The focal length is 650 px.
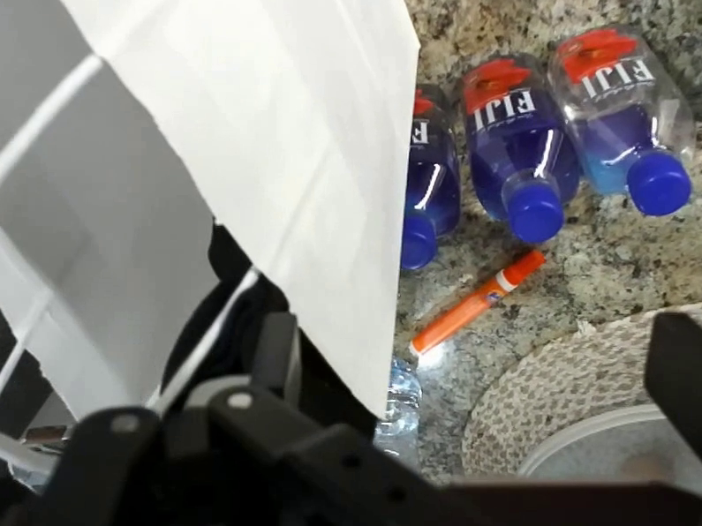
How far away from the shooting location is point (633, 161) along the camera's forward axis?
0.367 metres

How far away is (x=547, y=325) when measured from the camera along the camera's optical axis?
502 mm

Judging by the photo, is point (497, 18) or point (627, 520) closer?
point (627, 520)

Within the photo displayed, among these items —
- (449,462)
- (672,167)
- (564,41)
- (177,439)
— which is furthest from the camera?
(449,462)

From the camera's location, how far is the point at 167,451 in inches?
4.30

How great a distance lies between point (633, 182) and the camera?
1.170 ft

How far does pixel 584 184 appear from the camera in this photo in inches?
16.78

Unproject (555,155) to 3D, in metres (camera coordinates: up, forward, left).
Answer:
(0.064, 0.389, -0.123)

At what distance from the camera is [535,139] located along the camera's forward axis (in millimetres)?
388

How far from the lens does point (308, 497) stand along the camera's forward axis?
8.9 centimetres

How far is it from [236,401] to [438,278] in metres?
0.377

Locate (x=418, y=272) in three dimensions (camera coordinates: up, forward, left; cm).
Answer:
(-0.7, 48.0, -5.0)

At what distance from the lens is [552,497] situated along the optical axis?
0.092 meters

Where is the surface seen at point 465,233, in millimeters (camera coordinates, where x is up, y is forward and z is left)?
(21, 456, -81)

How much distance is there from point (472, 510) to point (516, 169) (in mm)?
331

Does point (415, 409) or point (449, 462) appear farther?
point (449, 462)

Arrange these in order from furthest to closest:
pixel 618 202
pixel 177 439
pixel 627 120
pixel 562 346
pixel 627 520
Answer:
pixel 562 346
pixel 618 202
pixel 627 120
pixel 177 439
pixel 627 520

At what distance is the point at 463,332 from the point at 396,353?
5.8 cm

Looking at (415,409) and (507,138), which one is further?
(415,409)

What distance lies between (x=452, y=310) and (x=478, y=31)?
0.207 meters

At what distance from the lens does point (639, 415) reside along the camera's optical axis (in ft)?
1.704

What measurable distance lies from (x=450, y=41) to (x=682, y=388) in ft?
1.285

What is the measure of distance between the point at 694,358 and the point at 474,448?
49.1 centimetres
